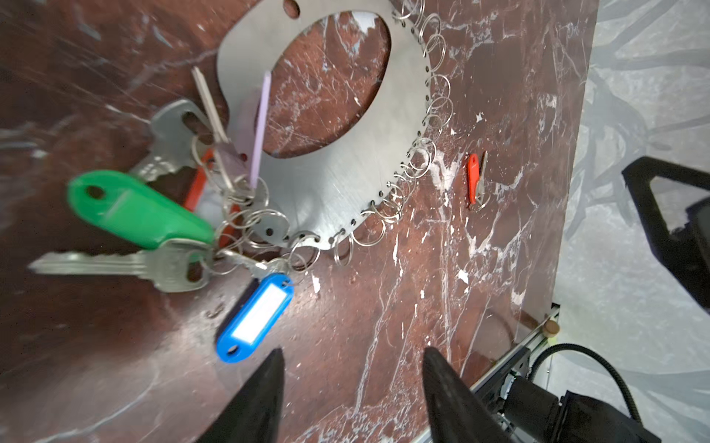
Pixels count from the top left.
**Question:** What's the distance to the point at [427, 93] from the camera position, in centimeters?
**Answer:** 19.4 cm

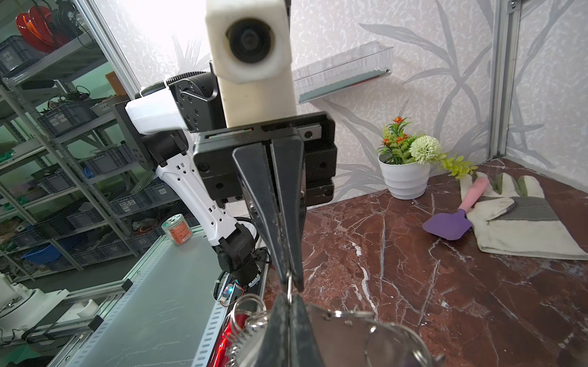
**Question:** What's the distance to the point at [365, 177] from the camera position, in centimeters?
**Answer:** 75.3 cm

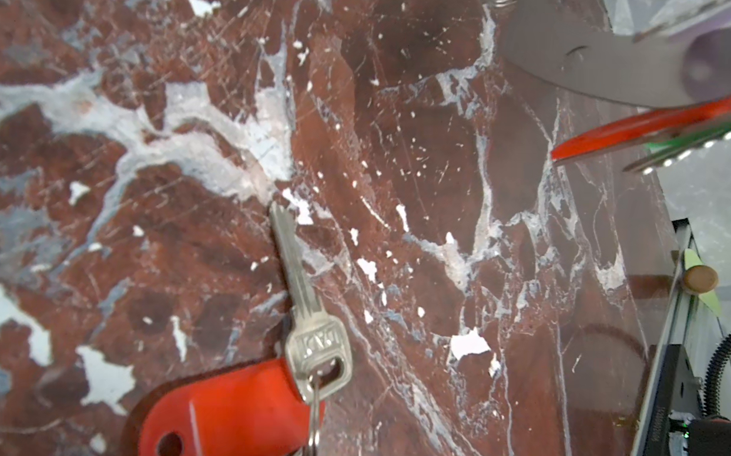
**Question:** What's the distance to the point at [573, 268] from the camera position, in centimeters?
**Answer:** 25.6 cm

